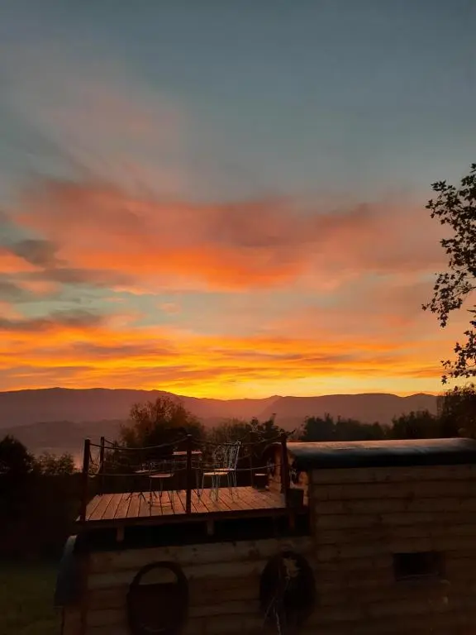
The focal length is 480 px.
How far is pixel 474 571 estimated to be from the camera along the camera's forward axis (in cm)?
1068

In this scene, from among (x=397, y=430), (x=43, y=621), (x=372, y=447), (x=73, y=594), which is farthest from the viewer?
(x=397, y=430)

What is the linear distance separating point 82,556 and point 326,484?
17.2ft

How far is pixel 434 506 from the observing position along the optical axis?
35.5 ft

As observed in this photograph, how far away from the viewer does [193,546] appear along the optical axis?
991 cm

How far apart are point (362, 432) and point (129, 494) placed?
39.8 m

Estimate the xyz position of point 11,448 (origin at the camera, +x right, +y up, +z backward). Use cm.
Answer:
(-1184, -684, -2486)

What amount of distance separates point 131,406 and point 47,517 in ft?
40.4

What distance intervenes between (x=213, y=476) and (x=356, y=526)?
150 inches

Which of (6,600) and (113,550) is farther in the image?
(6,600)

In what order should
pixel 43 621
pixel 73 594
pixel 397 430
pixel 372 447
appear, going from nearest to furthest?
pixel 73 594 < pixel 372 447 < pixel 43 621 < pixel 397 430

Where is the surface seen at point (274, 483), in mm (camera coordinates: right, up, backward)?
(1026, -4621, -13281)

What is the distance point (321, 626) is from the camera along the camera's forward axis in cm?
993

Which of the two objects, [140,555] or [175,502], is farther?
[175,502]

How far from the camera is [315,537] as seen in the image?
33.7 feet

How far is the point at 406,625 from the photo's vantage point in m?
10.2

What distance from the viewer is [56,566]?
866 inches

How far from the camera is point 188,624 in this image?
949cm

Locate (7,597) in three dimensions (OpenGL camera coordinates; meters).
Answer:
(-8.35, -10.15, -17.28)

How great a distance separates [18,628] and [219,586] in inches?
329

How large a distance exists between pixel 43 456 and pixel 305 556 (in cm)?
2173

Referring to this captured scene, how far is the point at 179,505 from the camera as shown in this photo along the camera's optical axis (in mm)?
10859
